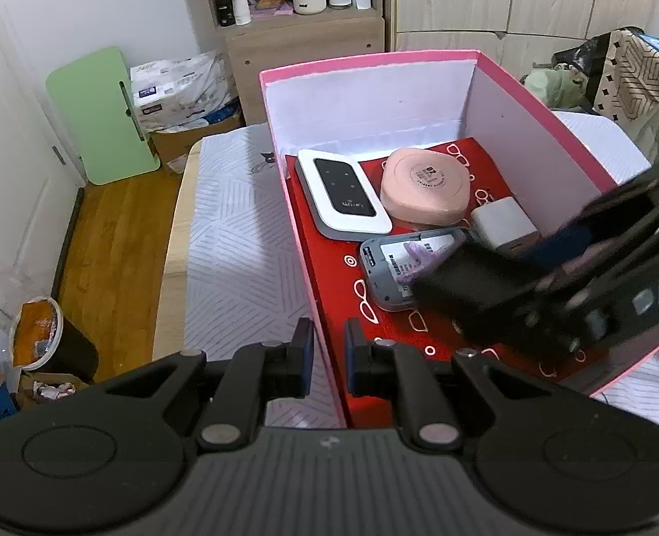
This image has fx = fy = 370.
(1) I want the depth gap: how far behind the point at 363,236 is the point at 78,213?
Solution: 110.2 centimetres.
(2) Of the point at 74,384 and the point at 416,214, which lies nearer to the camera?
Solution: The point at 416,214.
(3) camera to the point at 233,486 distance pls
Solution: 4.8 centimetres.
